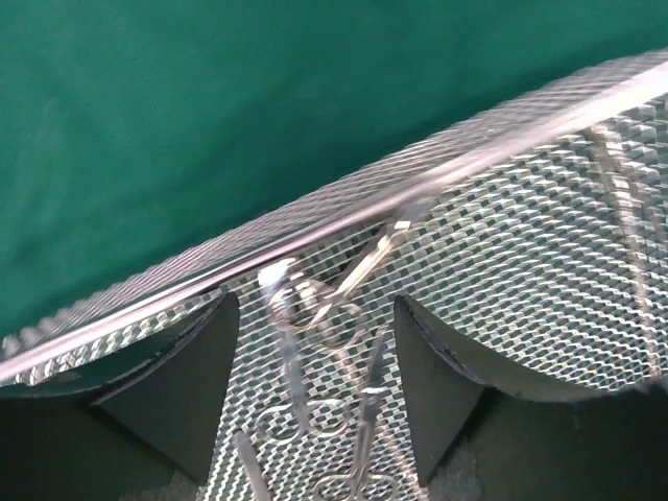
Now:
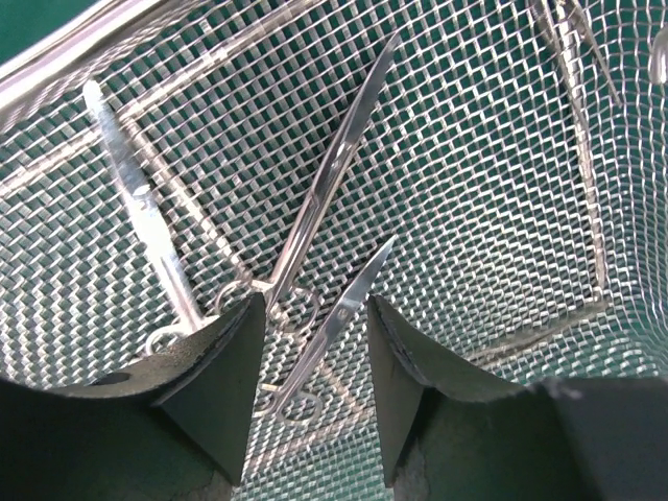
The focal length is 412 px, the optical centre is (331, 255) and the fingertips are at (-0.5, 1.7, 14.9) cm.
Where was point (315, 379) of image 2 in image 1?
[379, 452]
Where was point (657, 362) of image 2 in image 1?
out of view
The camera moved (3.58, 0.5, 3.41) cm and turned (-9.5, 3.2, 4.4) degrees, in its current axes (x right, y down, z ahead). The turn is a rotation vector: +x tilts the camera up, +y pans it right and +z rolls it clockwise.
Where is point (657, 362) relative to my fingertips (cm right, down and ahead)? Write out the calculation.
Match in image 1: out of view, so can't triangulate
Depth by eye ≈ 21.1 cm
Right of the camera ≈ 16.9 cm
Down from the camera ≈ 5.6 cm
From the fingertips = (right, down, depth) − fingertips = (16.9, 5.6, 21.1) − (-0.5, 1.7, 14.9) = (17.4, 3.9, 6.2) cm
Would the fingertips close on that exact spot? no
